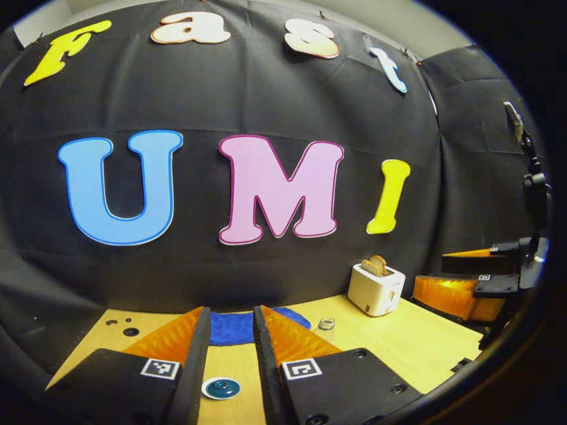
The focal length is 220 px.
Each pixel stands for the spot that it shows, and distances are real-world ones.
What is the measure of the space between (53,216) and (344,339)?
0.903 m

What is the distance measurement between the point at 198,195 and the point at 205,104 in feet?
0.827

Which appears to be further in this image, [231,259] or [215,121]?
[231,259]

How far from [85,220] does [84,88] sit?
41.6 cm

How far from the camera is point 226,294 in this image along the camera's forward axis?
578mm

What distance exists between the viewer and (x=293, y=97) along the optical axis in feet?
1.634

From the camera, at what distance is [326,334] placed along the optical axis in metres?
0.534

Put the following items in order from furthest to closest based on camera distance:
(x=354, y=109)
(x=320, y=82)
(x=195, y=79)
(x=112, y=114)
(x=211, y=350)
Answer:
(x=354, y=109) > (x=320, y=82) > (x=211, y=350) > (x=195, y=79) > (x=112, y=114)

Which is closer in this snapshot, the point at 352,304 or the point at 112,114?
the point at 112,114

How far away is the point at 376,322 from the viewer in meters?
0.565

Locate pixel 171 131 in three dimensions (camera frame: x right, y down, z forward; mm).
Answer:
(-239, -210, 390)

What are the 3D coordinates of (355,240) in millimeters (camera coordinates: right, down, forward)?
(241, 103, 663)

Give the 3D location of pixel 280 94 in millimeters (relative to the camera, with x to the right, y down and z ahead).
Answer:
(14, -351, 484)

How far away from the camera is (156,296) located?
20.18 inches

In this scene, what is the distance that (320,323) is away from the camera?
59.1 centimetres

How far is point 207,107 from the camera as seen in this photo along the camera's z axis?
0.418 metres

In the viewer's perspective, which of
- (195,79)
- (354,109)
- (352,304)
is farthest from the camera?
(352,304)

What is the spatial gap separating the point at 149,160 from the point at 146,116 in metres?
0.128

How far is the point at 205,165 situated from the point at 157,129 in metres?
0.151

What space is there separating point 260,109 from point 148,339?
0.540 metres

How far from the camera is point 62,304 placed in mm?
354

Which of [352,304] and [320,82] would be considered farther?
[352,304]

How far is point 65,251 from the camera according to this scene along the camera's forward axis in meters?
0.337
